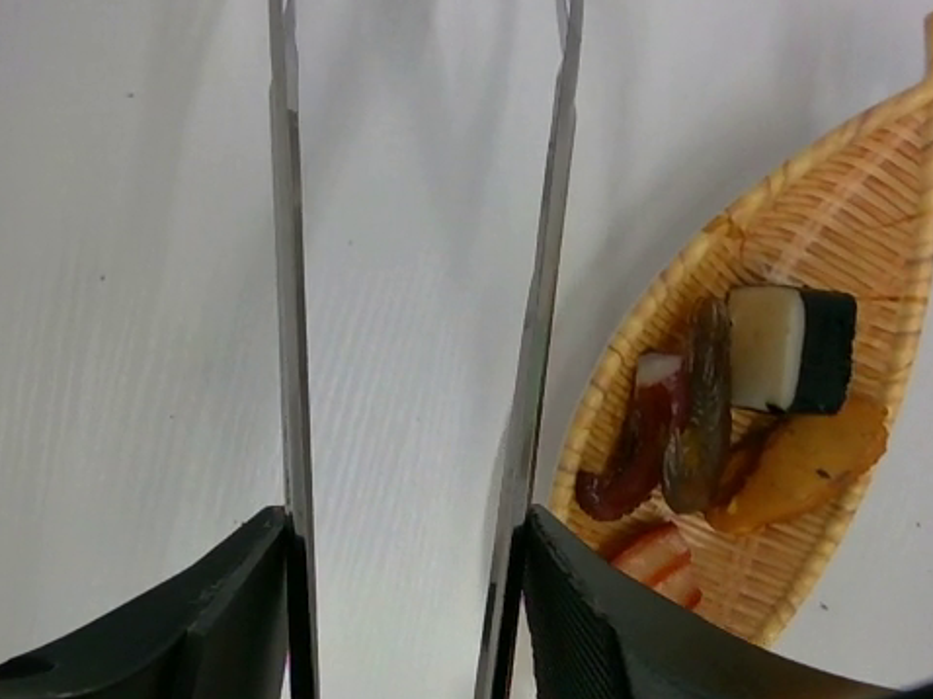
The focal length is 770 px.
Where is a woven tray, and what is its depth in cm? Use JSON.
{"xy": [846, 215], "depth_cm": 25.7}
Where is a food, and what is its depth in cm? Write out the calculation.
Pixel: (789, 332)
Opposite edges: (792, 287), (792, 411)
Size in the image = 411 - 287 = 124 px
Actual size ≈ 3.8 cm
Depth = focal length * actual size / size in the image = 770 * 3.8 / 124 = 23.6 cm
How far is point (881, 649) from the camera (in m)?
0.31
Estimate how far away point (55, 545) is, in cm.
26.8
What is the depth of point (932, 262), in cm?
24.6
